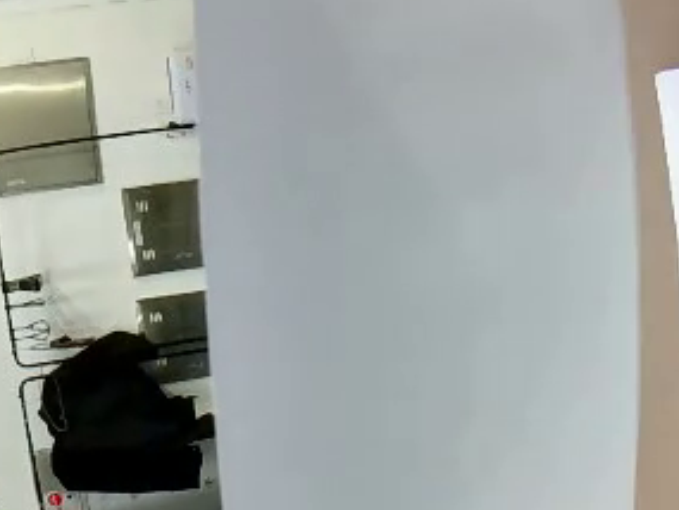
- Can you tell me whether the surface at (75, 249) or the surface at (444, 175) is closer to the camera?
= surface at (444, 175)
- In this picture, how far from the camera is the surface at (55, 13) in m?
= 4.05
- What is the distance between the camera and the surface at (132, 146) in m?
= 4.15
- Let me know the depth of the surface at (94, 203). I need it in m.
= 4.12
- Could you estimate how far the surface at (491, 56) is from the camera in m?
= 0.20
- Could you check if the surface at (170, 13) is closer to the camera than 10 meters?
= Yes.
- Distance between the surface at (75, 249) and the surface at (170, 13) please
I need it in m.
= 1.28
